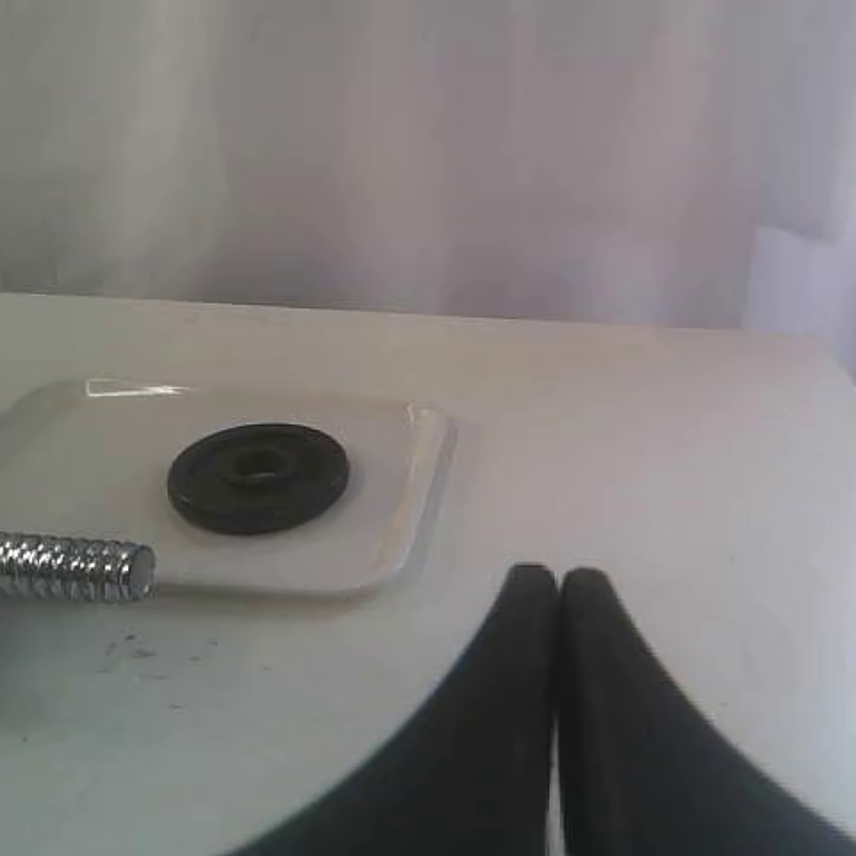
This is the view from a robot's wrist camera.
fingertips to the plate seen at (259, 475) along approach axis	13 inches
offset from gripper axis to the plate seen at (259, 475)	6 inches left; 6 inches down
